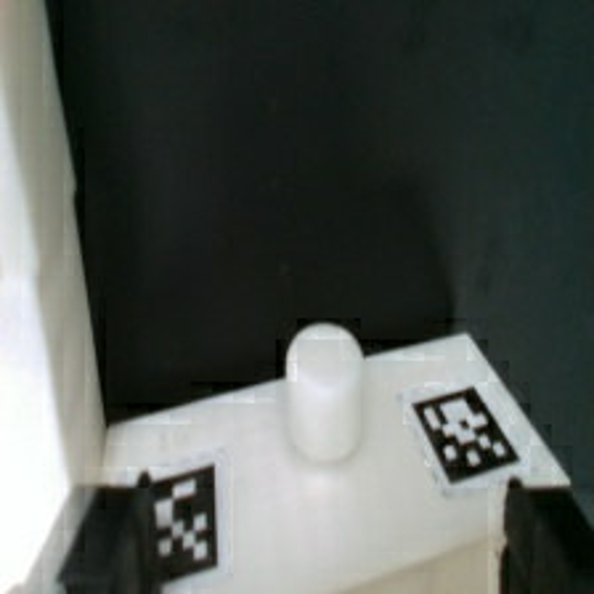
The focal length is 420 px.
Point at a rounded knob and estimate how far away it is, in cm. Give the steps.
Pixel: (322, 393)
Opposite edges: (287, 393), (361, 393)
Size in the image = 361 - 287 = 74 px
Actual size ≈ 1.7 cm
Distance from the camera = focal length × actual size / size in the image = 420 × 1.7 / 74 = 9.6 cm
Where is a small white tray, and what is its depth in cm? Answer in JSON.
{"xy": [359, 491], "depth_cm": 9.3}
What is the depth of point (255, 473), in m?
0.095
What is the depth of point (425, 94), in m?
0.119
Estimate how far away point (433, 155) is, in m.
0.124
